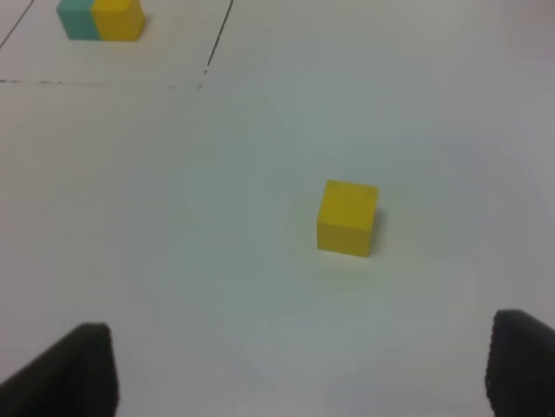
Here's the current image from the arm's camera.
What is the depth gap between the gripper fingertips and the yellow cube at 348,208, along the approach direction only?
26.2 centimetres

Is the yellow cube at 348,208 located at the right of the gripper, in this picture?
Yes

